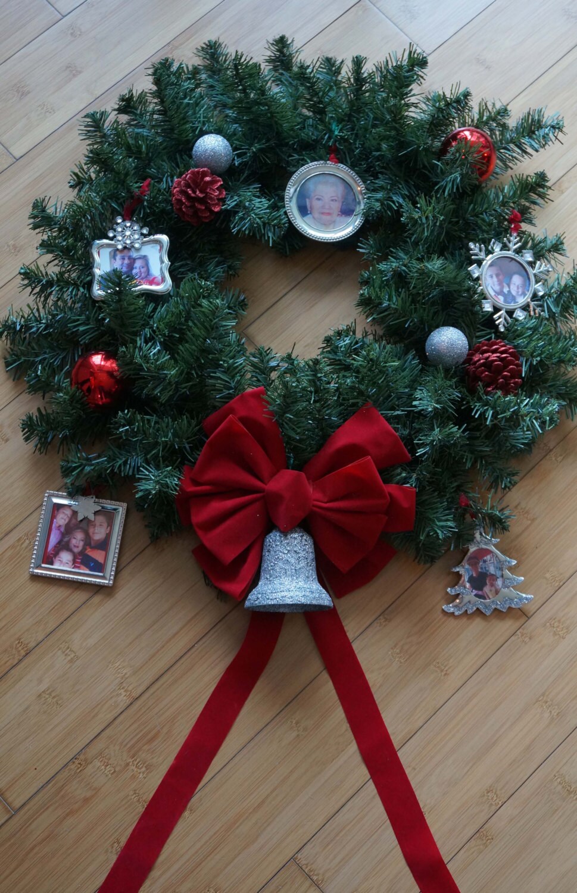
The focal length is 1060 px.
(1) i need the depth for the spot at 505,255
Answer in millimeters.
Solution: 1116 millimeters
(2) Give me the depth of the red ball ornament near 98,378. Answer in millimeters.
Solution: 1071 millimeters
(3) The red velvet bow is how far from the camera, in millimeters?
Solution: 1035 millimeters
